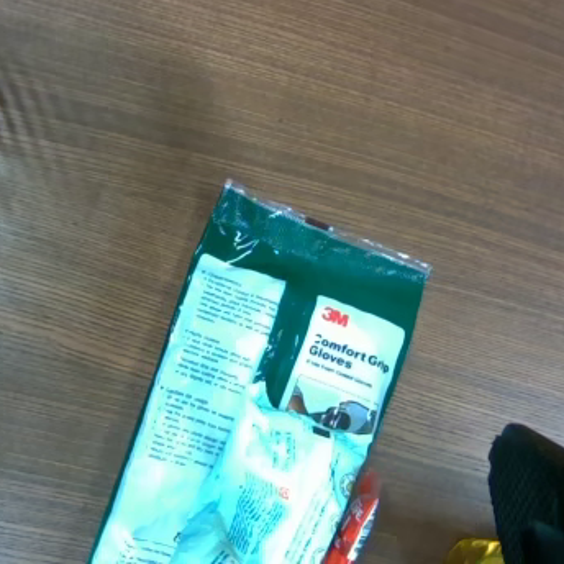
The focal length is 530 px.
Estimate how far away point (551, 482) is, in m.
0.08
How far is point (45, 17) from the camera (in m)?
0.32
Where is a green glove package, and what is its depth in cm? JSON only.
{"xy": [291, 332], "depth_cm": 30.0}
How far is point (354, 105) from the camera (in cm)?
34.1
